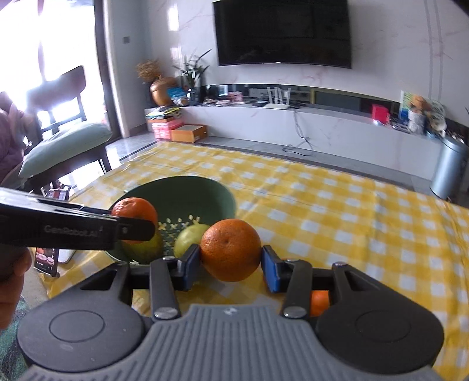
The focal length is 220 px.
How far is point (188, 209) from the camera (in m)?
0.38
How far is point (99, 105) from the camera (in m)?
2.19
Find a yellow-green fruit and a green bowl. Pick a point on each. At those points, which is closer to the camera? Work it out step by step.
Yellow-green fruit: pixel (193, 233), depth ~ 27.0 cm
Green bowl: pixel (183, 200), depth ~ 37.7 cm
Depths: 27.0 < 37.7
Closer: yellow-green fruit
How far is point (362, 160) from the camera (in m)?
1.43
